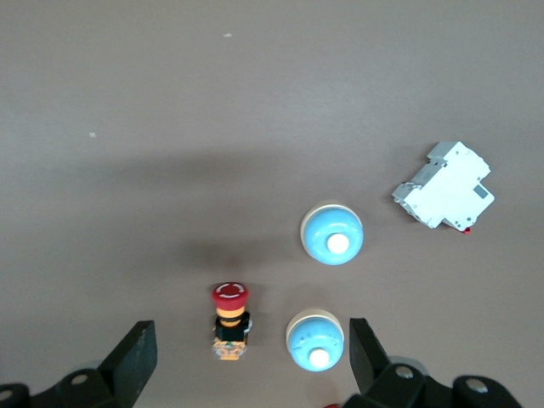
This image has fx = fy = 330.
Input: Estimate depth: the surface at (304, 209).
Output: 0.348 metres.
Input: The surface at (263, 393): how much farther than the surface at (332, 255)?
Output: 0.073 metres.
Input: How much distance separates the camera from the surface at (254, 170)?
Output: 0.339 metres.
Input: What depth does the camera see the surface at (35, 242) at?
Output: 0.353 metres.
